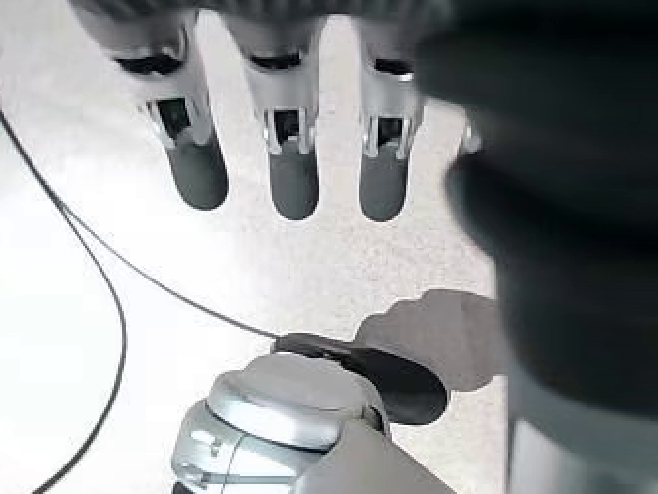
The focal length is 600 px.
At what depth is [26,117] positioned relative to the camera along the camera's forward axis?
26.02 inches

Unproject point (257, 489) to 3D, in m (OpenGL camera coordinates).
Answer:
(-0.032, -0.104, -0.246)

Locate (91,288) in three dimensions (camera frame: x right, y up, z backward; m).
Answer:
(-0.254, -0.046, -0.653)

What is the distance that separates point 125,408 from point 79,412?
0.166ft

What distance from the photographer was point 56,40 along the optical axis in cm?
66.2

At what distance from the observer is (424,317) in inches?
26.21

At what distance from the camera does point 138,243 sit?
2.150 feet

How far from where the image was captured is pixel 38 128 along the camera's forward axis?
2.166 ft

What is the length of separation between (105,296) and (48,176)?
0.132m

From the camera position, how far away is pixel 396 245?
2.174 ft

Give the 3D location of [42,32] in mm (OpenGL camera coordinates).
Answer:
(-283, 203, -662)

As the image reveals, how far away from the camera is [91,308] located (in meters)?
0.653

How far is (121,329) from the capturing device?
25.64 inches

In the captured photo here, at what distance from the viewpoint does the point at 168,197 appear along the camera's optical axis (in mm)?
656

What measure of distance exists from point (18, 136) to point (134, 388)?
0.920ft
